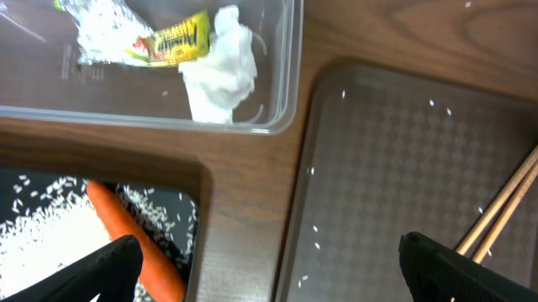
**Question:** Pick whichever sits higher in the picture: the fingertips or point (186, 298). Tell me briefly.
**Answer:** The fingertips are higher in the picture.

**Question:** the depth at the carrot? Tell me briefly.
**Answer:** 24.7 centimetres from the camera.

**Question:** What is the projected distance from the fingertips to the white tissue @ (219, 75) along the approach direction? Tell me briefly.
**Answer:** Around 19.5 centimetres forward.

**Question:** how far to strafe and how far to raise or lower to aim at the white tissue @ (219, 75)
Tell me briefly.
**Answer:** 4.9 centimetres left and 2.2 centimetres up in the gripper's frame.

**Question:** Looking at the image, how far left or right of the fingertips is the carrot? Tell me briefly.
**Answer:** Something like 9.9 centimetres left.

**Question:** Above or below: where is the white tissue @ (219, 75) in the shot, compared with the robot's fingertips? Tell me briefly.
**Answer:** The white tissue @ (219, 75) appears above the robot's fingertips in the shot.

